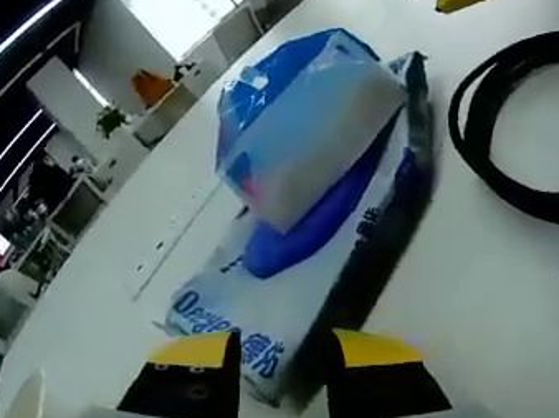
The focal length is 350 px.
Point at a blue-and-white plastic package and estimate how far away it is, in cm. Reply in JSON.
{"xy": [303, 113], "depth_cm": 16.7}
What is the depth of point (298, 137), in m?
0.168
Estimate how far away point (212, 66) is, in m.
3.425
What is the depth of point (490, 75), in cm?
16.8
